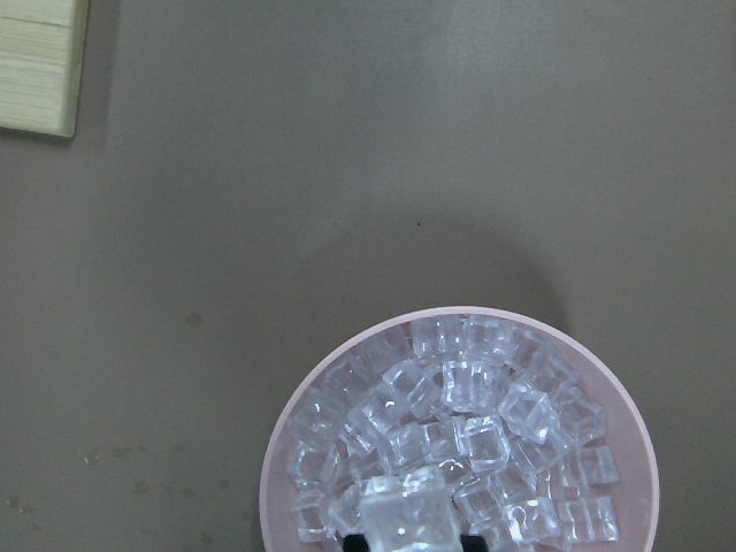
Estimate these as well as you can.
To pick up the ice at (527, 411), how wide is it across (cm)? Digits only.
Answer:
2.9
